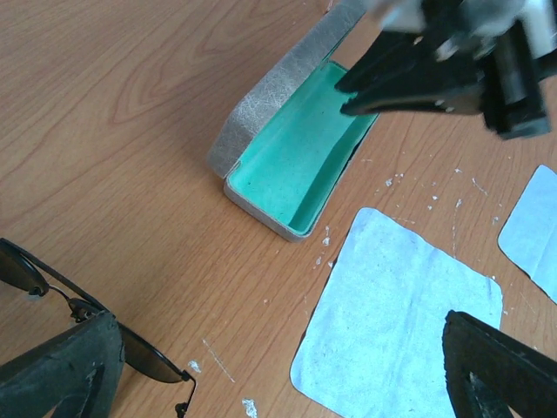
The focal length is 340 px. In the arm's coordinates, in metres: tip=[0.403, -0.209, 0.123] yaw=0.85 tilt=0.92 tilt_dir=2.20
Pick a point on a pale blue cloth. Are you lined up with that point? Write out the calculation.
Pale blue cloth: pixel (368, 361)
Where the gripper would land if lowered vertically: (225, 356)
Error right in the picture ≈ 0.091 m
Error up in the picture ≈ -0.002 m
Picture right, in the arm's axes = (cos(yaw), sin(yaw)) = (cos(0.85), sin(0.85)) = (0.660, 0.751)
Picture up, in the arm's axes = (-sin(yaw), cos(yaw)) = (-0.751, 0.660)
Move = error right · picture right + error up · picture up = 0.091 · (0.660, 0.751) + (-0.002) · (-0.751, 0.660) = (0.062, 0.067) m
Target = tip + move = (0.403, -0.209) + (0.062, 0.067) = (0.465, -0.142) m
Distance to move = √(0.062² + 0.067²) = 0.091 m
Lined up (within 0.02 m)? 0.091 ≥ 0.02, so no
